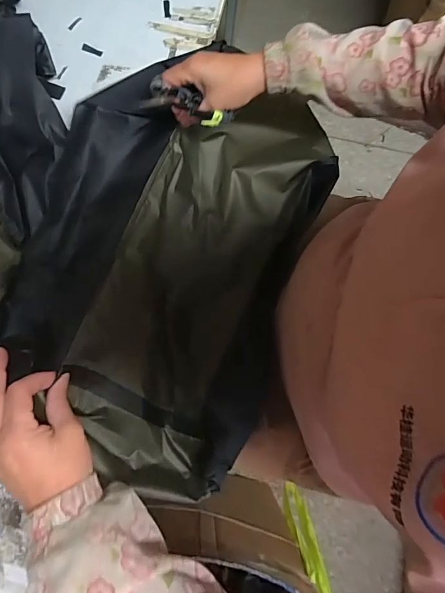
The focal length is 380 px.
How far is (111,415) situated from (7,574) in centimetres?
19.7

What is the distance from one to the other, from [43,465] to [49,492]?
20mm

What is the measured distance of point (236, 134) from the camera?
51.5 centimetres

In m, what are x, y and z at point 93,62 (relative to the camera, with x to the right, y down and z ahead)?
(-0.194, -0.352, 0.502)

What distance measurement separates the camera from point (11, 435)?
0.989 ft

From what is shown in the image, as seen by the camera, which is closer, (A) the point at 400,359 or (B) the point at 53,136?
(A) the point at 400,359

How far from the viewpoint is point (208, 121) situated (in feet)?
1.366

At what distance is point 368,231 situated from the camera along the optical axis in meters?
0.347

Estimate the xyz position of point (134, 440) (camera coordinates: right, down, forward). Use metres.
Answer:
(-0.103, 0.156, 0.451)

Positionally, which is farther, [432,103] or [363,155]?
[363,155]

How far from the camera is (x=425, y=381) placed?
26.7 cm

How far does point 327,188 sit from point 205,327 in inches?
9.35

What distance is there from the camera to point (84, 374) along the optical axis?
1.322 feet

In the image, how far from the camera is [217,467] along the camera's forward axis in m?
0.472

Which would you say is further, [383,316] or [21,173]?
[21,173]

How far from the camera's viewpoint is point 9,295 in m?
0.416

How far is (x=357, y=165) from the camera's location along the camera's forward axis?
1.301 metres

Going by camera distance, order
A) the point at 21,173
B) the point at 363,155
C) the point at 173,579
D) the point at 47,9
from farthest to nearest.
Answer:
the point at 363,155 > the point at 47,9 > the point at 21,173 > the point at 173,579

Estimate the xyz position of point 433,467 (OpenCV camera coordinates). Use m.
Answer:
(0.113, 0.090, 0.248)

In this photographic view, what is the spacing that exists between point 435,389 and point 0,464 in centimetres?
31.3

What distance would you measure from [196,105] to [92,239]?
8.19 inches

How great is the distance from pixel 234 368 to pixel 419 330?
239 millimetres

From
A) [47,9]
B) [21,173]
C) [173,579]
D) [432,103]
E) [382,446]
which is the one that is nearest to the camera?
[382,446]
